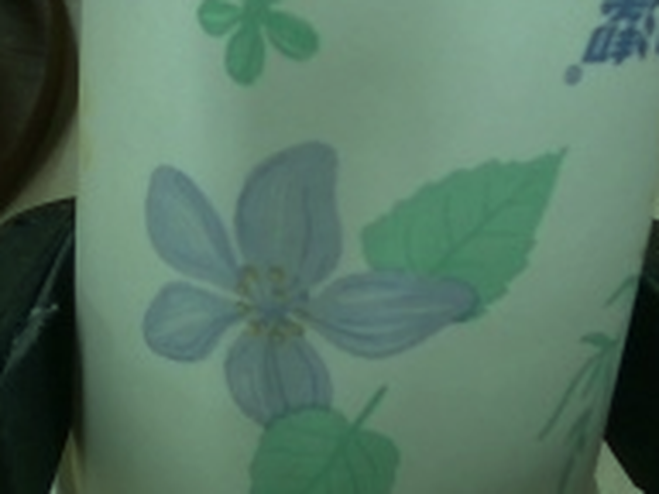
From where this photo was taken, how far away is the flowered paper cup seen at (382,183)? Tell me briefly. Maybe 1.9 inches.
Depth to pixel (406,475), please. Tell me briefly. Somewhere near 2.2 inches.
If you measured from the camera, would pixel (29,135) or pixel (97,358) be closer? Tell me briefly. Pixel (97,358), by the look of it.
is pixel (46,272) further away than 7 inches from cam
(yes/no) no
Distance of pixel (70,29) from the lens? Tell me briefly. 6.4 inches from the camera.
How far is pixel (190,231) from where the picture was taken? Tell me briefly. Close to 2.1 inches.
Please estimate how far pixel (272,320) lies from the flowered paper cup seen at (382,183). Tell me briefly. About 0.5 inches.
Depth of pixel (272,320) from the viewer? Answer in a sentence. It's about 2.1 inches away.
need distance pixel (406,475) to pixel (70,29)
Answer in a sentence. I'd say 5.5 inches.
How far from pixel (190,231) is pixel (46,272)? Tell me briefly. Approximately 1.0 inches.
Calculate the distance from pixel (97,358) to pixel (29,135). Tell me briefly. Around 3.9 inches, point to point.
